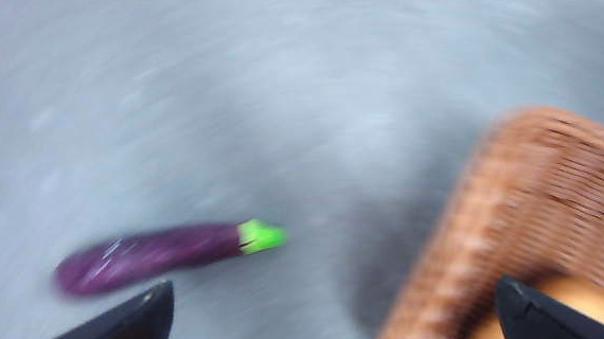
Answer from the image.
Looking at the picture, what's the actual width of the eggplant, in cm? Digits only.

3.2

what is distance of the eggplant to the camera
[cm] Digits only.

36.5

